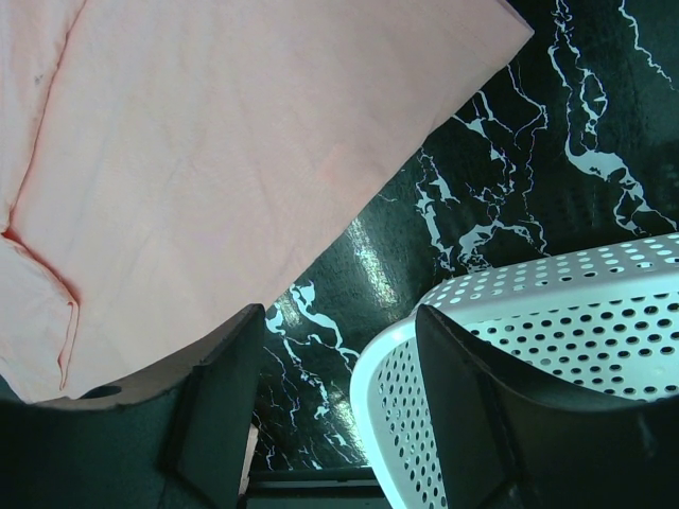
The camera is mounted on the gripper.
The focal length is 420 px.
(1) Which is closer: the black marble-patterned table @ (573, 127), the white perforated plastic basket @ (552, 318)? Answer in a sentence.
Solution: Between the black marble-patterned table @ (573, 127) and the white perforated plastic basket @ (552, 318), the one more in the foreground is the black marble-patterned table.
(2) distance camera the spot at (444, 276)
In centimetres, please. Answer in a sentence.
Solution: The spot at (444, 276) is at a depth of 29.2 cm.
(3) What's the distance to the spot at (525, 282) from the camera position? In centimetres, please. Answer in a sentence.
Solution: Measured from the camera, the spot at (525, 282) is 22.1 cm away.
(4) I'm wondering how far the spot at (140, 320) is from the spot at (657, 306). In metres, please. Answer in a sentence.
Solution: The spot at (657, 306) and the spot at (140, 320) sit about 0.426 m from each other.
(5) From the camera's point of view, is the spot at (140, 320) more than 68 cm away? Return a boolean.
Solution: False
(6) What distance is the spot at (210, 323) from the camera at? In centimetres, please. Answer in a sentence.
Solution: The camera sees the spot at (210, 323) at a depth of 38.1 cm.
